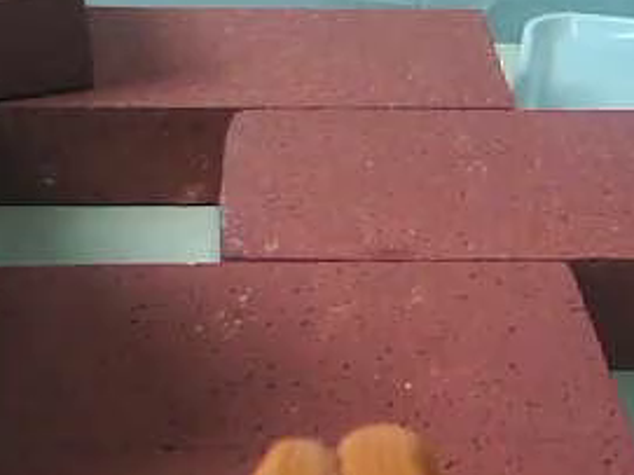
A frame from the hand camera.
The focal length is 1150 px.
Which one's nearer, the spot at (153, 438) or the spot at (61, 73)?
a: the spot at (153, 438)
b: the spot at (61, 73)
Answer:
a
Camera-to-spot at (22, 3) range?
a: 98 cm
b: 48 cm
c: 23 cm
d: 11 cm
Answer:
b
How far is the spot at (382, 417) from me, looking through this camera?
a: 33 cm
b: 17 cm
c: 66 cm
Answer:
a
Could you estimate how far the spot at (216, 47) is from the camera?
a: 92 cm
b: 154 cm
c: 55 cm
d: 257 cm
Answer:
c
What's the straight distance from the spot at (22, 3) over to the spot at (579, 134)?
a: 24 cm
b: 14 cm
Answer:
a
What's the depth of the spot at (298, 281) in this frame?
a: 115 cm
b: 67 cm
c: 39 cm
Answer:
c
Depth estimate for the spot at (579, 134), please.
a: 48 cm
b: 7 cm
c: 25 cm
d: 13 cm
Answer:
a
